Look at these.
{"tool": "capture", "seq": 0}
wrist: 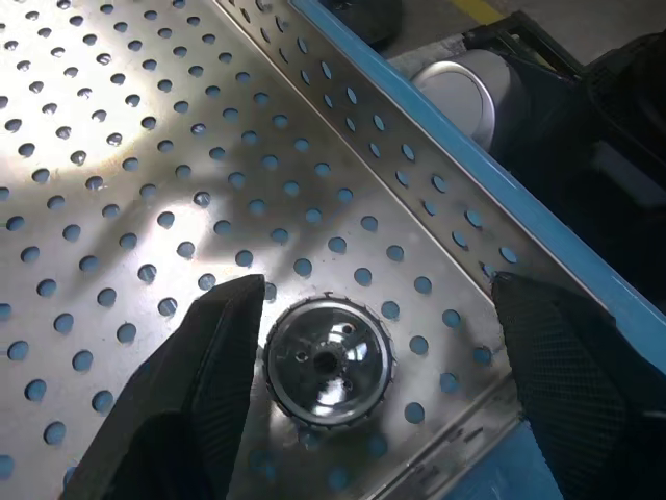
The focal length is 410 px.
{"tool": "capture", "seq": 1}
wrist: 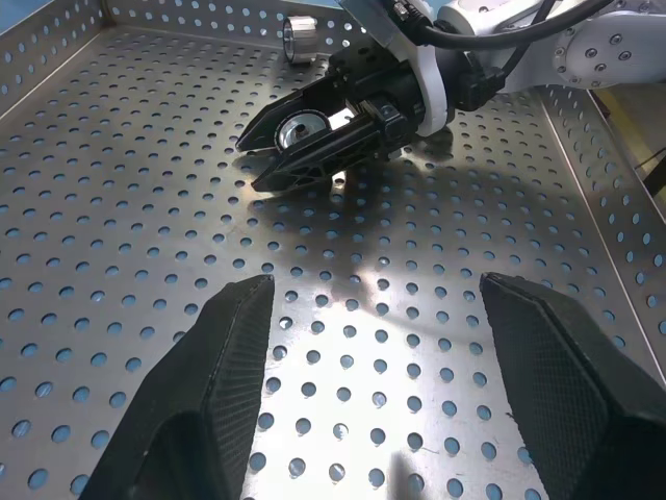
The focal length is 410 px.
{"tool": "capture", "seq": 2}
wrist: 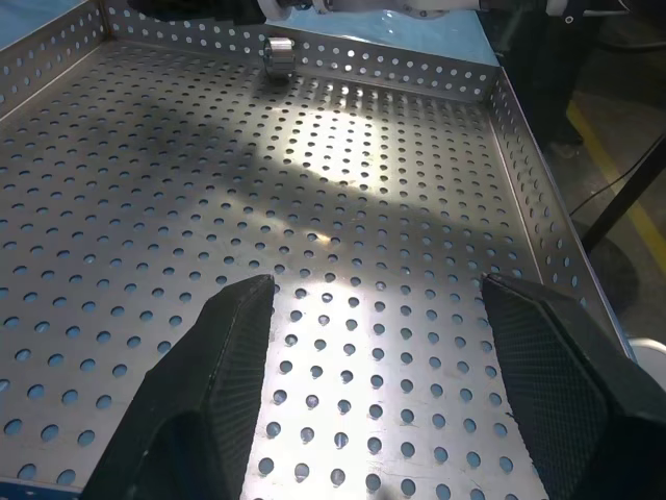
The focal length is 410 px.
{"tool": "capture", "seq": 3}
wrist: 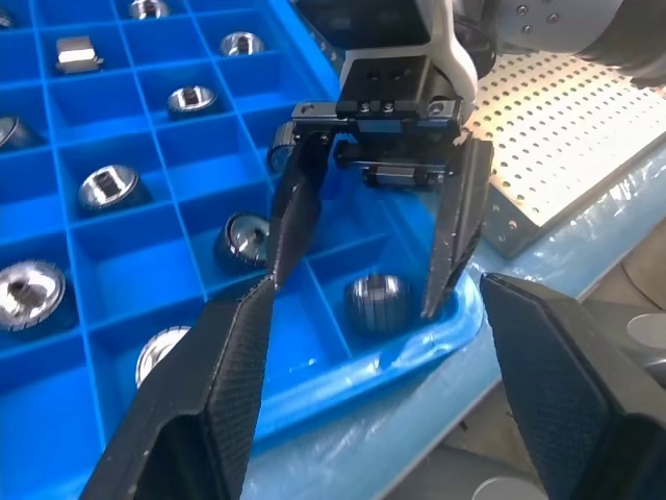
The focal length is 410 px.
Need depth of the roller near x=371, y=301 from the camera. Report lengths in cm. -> about 20.3 cm
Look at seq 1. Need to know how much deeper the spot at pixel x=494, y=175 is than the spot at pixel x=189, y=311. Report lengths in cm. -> about 8.8 cm
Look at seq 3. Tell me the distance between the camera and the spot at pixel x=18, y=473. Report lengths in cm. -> about 16.7 cm
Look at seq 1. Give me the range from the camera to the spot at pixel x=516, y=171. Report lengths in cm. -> about 28.1 cm
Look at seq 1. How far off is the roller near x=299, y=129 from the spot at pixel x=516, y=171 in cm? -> about 15.3 cm
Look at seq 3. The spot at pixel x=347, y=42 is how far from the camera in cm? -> about 16.1 cm
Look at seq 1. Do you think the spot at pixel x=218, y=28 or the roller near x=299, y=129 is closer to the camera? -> the roller near x=299, y=129
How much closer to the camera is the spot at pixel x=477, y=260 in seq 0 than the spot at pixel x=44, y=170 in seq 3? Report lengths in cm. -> 9.1 cm
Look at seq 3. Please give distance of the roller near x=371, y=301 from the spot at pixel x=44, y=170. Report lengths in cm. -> about 19.3 cm
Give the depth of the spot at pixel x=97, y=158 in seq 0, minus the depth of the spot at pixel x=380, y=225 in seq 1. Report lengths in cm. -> -8.0 cm
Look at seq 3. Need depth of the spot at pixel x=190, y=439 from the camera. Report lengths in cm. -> about 6.0 cm
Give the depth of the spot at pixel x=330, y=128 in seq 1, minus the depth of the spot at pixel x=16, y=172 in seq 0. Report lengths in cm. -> 9.3 cm
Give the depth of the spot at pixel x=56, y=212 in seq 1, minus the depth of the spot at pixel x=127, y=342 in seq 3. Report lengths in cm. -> 3.1 cm
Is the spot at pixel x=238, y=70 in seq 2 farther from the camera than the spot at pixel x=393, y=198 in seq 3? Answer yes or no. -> yes
